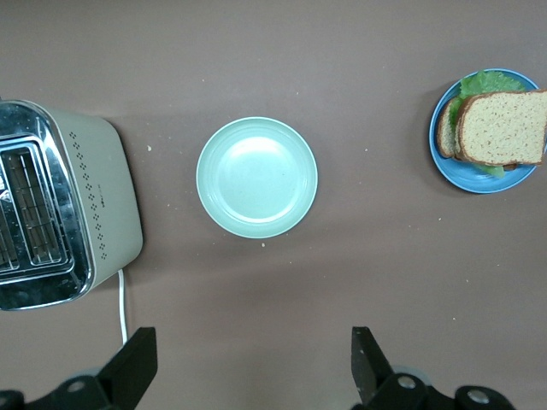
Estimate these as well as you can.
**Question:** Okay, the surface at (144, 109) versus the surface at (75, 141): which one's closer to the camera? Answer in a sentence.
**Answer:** Pretty sure it's the surface at (75, 141).

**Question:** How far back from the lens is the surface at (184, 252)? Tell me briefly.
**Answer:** Looks like 23.0 inches.

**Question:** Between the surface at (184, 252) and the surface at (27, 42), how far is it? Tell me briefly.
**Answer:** Somewhere around 16.7 inches.

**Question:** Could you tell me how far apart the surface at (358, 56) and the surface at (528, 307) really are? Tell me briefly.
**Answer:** Approximately 21.4 inches.

